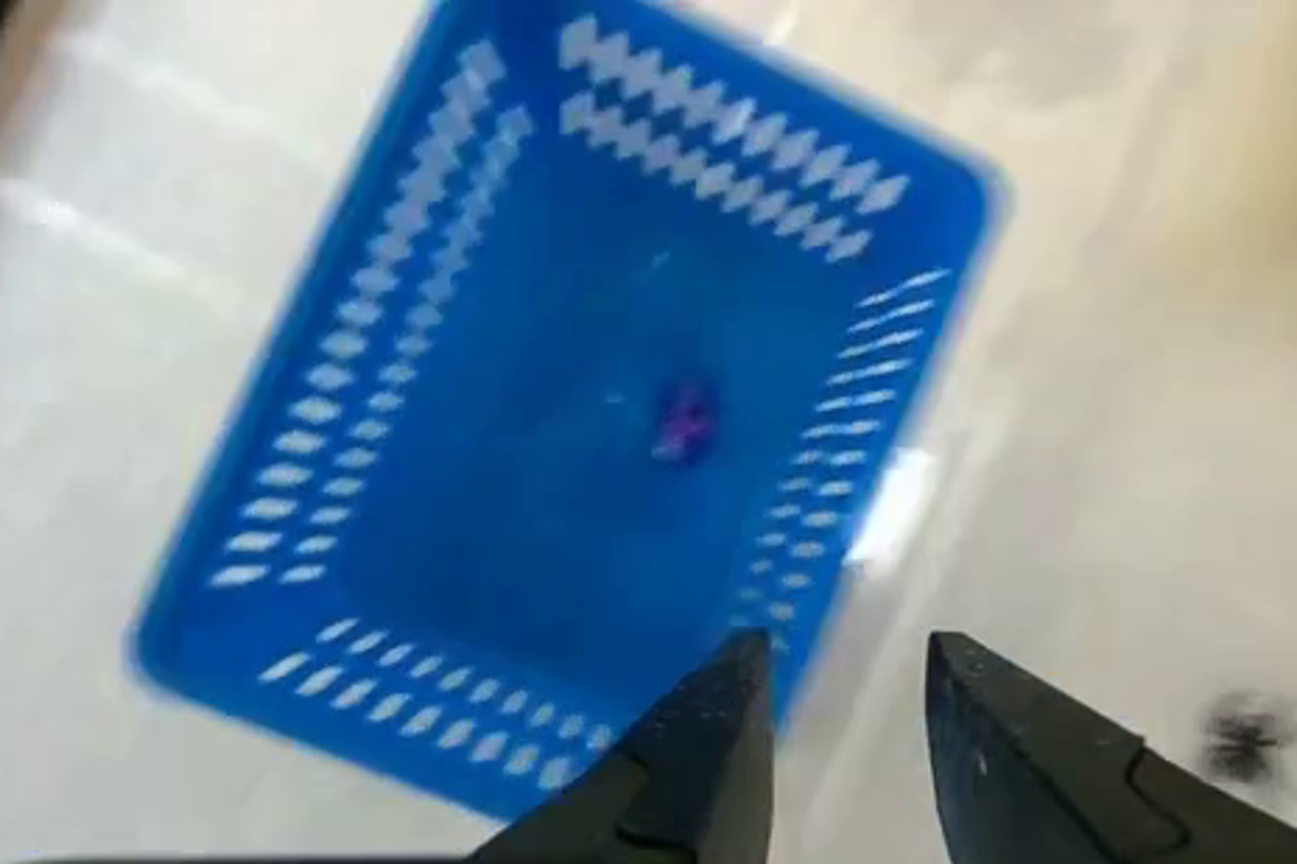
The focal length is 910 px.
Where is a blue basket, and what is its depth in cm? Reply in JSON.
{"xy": [540, 420], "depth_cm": 22.2}
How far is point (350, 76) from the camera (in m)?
0.22
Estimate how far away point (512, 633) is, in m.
0.22
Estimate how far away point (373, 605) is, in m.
0.21
